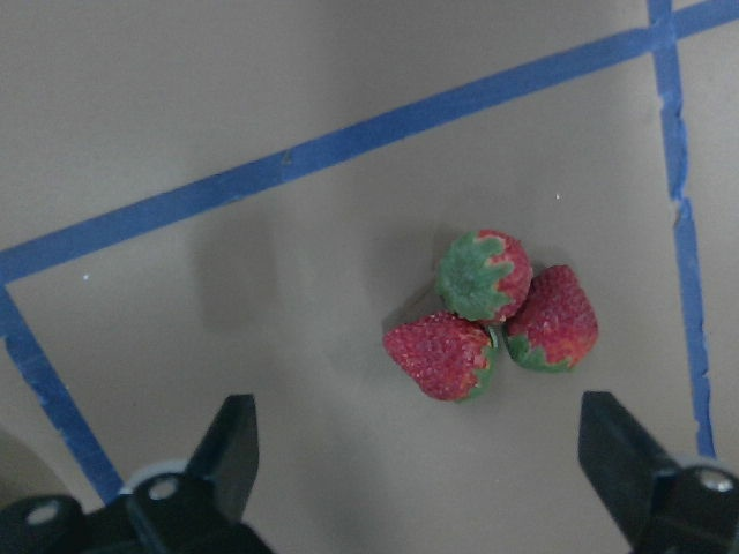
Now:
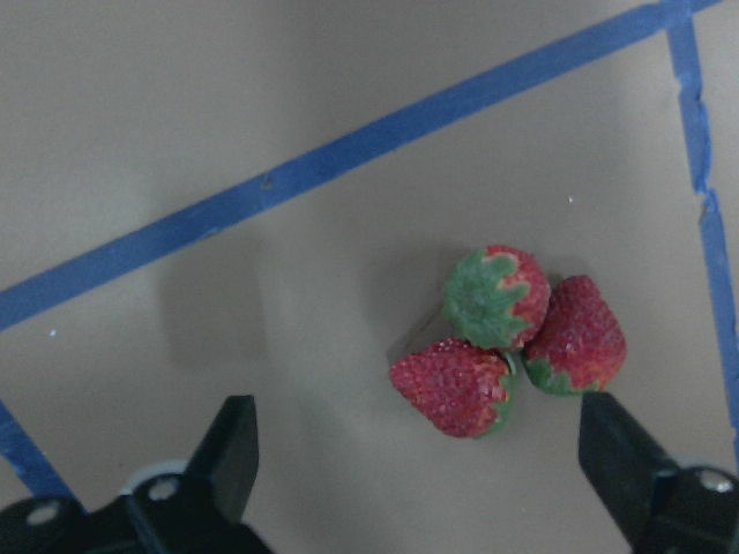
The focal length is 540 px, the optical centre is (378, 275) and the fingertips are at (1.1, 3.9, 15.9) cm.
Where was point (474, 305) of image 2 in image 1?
[463, 280]
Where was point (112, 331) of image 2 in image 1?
[140, 280]
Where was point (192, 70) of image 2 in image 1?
[230, 54]
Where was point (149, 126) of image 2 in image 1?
[188, 100]
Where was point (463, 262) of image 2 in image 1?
[457, 242]
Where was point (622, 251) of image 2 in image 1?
[602, 247]
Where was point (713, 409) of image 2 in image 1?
[678, 400]
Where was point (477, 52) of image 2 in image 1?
[482, 59]
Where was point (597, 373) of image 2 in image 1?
[569, 350]
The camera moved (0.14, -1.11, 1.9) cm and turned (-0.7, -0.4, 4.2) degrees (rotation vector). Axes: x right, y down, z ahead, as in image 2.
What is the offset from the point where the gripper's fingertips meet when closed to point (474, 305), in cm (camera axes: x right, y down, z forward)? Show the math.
Same point in image 1: (463, 280)
Lens distortion: small
Without the rotation = (463, 280) rotated by (0.7, 0.4, -4.2) degrees = (467, 267)
Disparity in y = 267 - 305 = -38 px
Pixels from centre = 267 - 275 = -8 px
Depth = (focal length * move down - pixels from centre * move ahead) / disparity = (540 * (-1.11) - (-8) * 1.9) / (-38) = (-599.4 - (-15.2)) / (-38) = -584.2 / (-38) = 15.4 cm
Right of the camera = (x - centre x) * depth / focal length = (474 - 378) * 15.4 / 540 = 2.7 cm
Down from the camera = (y - centre y) * depth / focal length = (305 - 275) * 15.4 / 540 = 0.9 cm
Offset = (right, down, depth) - fingertips = (2.7, 0.9, 15.4) - (1.1, 3.9, 15.9) = (1.6, -3.0, -0.5) cm
Between the fingers? no
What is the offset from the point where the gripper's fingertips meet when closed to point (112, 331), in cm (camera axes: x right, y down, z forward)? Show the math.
Same point in image 1: (140, 280)
Lens distortion: small
Without the rotation = (140, 280) rotated by (0.7, 0.4, -4.2) degrees = (145, 291)
Disparity in y = 291 - 331 = -40 px
Pixels from centre = 291 - 275 = 16 px
Depth = (focal length * move down - pixels from centre * move ahead) / disparity = (540 * (-1.11) - 16 * 1.9) / (-40) = (-599.4 - 30.4) / (-40) = -629.8 / (-40) = 15.7 cm
Right of the camera = (x - centre x) * depth / focal length = (112 - 378) * 15.7 / 540 = -7.7 cm
Down from the camera = (y - centre y) * depth / focal length = (331 - 275) * 15.7 / 540 = 1.6 cm
Offset = (right, down, depth) - fingertips = (-7.7, 1.6, 15.7) - (1.1, 3.9, 15.9) = (-8.8, -2.3, -0.2) cm
Between the fingers? no
